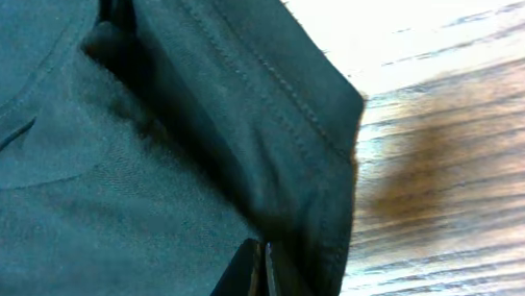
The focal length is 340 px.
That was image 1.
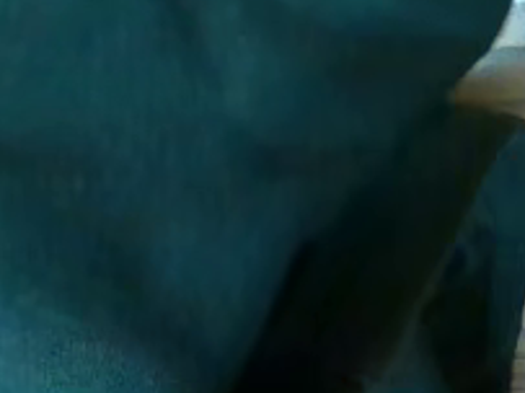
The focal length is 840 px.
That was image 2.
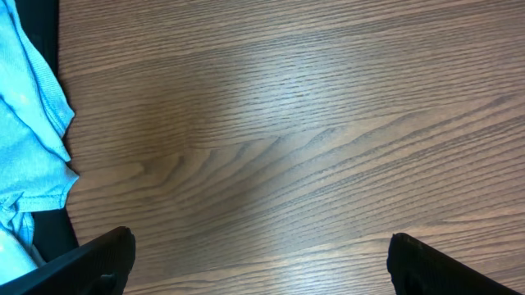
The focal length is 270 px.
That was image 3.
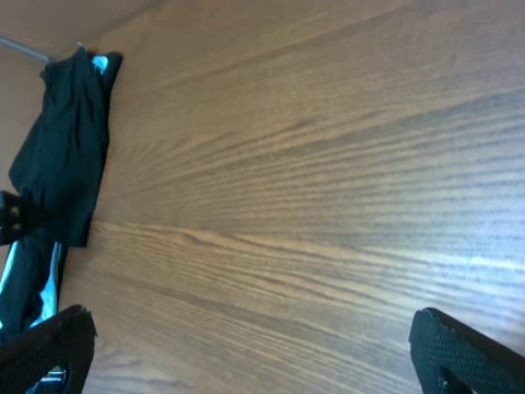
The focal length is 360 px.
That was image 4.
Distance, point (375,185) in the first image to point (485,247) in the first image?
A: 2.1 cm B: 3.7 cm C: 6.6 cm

B

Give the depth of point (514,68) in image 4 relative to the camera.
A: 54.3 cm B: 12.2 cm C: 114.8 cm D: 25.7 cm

D

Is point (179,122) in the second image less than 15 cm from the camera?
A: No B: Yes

A

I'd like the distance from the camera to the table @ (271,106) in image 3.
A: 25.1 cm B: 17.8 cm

A

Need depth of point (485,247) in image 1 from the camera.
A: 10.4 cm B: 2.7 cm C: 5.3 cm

A

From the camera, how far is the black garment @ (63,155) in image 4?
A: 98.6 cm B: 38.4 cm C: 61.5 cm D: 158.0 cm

C

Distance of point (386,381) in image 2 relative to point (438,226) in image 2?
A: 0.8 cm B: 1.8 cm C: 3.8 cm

C

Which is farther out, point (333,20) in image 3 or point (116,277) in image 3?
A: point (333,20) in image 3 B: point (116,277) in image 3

A

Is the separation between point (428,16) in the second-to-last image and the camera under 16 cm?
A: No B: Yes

A

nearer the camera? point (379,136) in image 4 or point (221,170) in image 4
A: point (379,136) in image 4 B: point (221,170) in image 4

A

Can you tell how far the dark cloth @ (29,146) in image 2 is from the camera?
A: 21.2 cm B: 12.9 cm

A

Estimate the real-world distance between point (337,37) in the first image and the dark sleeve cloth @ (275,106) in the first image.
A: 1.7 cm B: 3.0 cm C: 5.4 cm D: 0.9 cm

B

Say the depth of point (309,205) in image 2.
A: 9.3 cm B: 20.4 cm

B

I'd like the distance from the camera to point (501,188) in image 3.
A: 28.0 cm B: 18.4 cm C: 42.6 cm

A

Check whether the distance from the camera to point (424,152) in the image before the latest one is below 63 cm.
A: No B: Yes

B

